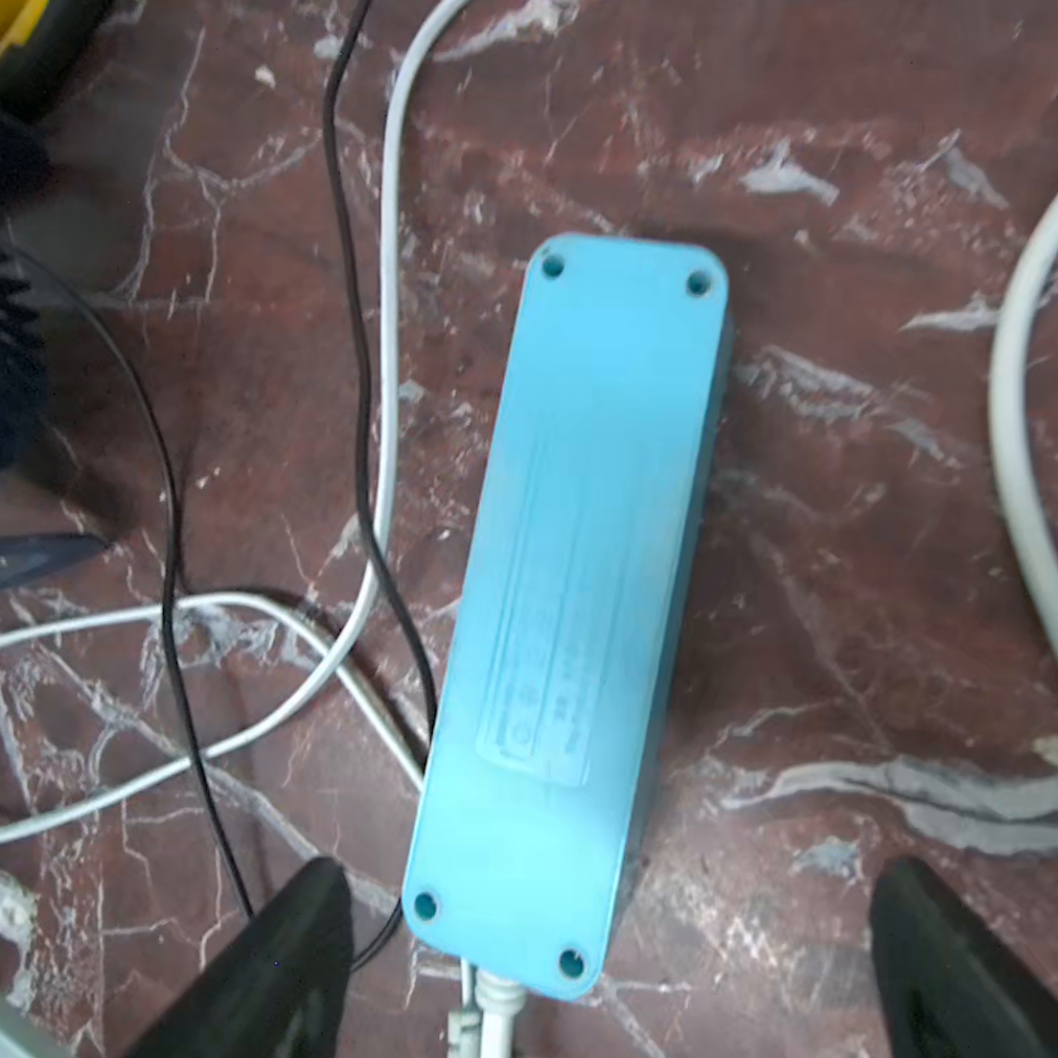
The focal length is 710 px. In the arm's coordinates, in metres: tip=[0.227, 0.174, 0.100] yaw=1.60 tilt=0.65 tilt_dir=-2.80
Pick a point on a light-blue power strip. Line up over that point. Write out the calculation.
Light-blue power strip: at (577, 568)
Where the gripper would land: (692, 755)
Gap right in the picture ≈ -0.023 m
Gap up in the picture ≈ 0.044 m
Picture right, in the arm's axes = (cos(yaw), sin(yaw)) = (cos(1.60), sin(1.60)) = (-0.029, 1.000)
Picture up, in the arm's axes = (-sin(yaw), cos(yaw)) = (-1.000, -0.029)
Move = gap right × picture right + gap up × picture up = -0.023 × (-0.029, 1.000) + 0.044 × (-1.000, -0.029) = (-0.043, -0.024) m
Goal = tip + move = (0.227, 0.174) + (-0.043, -0.024) = (0.184, 0.150) m
Length of the move = √((-0.043)² + (-0.024)²) = 0.049 m
Lined up to begin with (within 0.02 m)? 0.049 ≥ 0.02, so no
